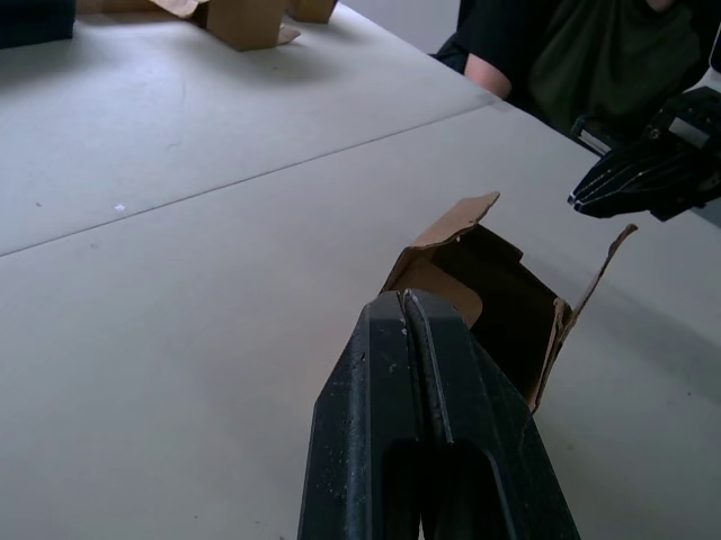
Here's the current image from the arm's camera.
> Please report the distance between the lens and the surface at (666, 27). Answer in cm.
approximately 79.2 cm
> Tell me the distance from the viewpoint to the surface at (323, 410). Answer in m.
approximately 0.065 m
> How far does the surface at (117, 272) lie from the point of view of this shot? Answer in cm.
approximately 22.3 cm
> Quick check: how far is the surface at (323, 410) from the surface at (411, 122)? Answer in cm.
approximately 45.1 cm
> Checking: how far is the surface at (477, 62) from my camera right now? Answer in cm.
approximately 80.9 cm
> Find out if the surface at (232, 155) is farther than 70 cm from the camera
no
